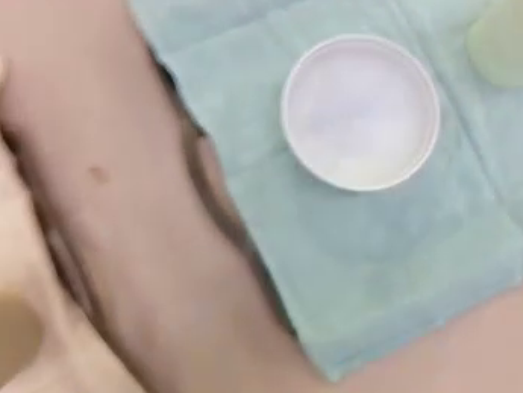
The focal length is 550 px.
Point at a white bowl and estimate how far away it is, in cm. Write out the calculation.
Pixel: (360, 102)
Edges: (282, 113), (438, 113)
Size in pixels = 438 - 282 = 156 px
Actual size ≈ 11.6 cm
Depth = focal length * actual size / size in pixels = 550 * 11.6 / 156 = 40.9 cm
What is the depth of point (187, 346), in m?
0.437
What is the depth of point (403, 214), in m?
0.431
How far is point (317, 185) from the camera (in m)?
0.426
